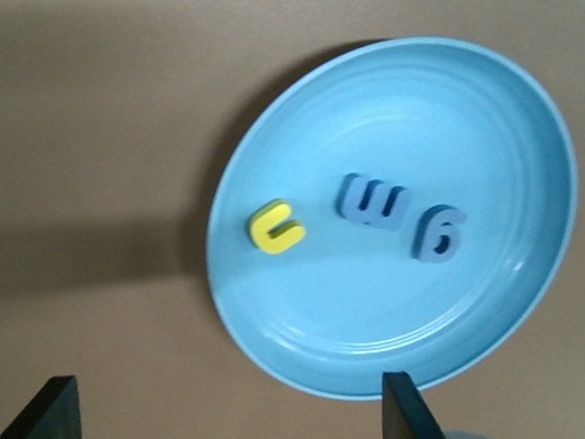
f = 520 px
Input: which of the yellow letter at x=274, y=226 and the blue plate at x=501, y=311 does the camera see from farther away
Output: The blue plate.
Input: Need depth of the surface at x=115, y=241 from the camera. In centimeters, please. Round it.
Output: 25 cm.
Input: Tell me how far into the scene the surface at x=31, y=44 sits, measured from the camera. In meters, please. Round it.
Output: 0.21 m.
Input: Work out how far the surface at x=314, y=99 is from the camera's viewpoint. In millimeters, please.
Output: 236 mm.
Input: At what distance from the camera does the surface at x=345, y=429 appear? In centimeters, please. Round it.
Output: 34 cm.
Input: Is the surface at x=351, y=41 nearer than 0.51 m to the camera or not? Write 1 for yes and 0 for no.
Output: 1
